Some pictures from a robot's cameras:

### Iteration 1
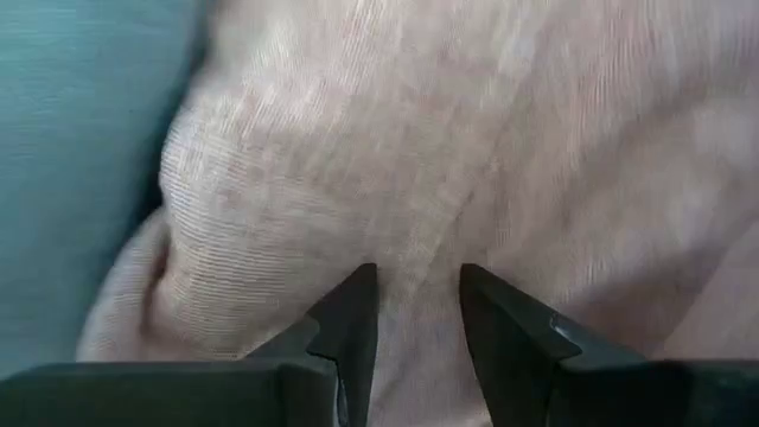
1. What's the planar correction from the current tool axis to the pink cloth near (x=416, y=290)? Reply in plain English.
About 0.1cm to the left and 0.2cm down.

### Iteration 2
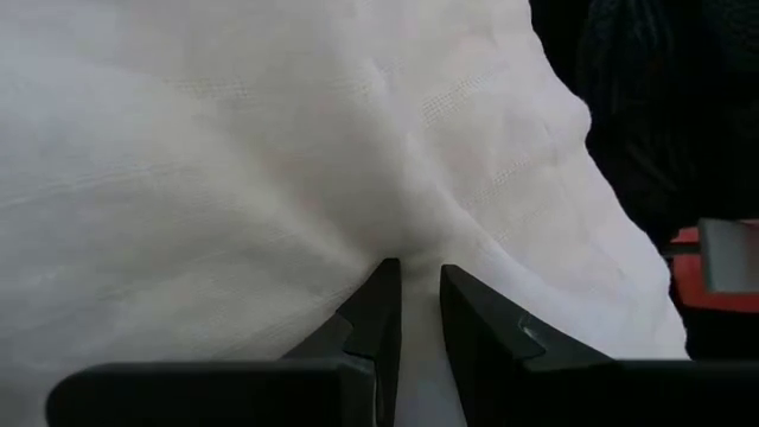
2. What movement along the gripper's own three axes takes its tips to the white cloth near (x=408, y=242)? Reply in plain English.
Estimate: 0.3cm to the left, 1.2cm up and 0.3cm forward.

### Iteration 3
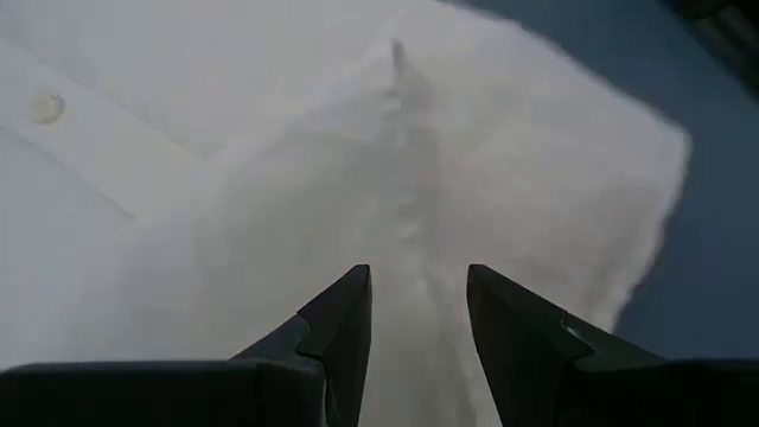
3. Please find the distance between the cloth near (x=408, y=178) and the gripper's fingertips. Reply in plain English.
Around 7.4cm, I'd say.
